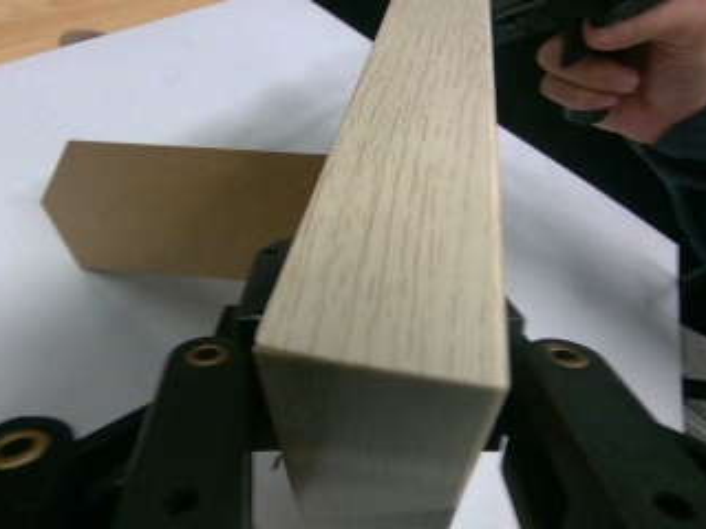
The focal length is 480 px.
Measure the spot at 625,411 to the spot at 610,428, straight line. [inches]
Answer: Estimated: 0.2 in.
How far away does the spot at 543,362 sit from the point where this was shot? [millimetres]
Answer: I'd estimate 73 mm.
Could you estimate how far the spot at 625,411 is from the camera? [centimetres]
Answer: Somewhere near 6.4 cm.
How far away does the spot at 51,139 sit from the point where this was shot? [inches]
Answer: It's roughly 10.4 in from the lens.
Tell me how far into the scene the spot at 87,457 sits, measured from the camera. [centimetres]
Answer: 6.0 cm or so.
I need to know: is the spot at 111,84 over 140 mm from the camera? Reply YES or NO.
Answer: YES
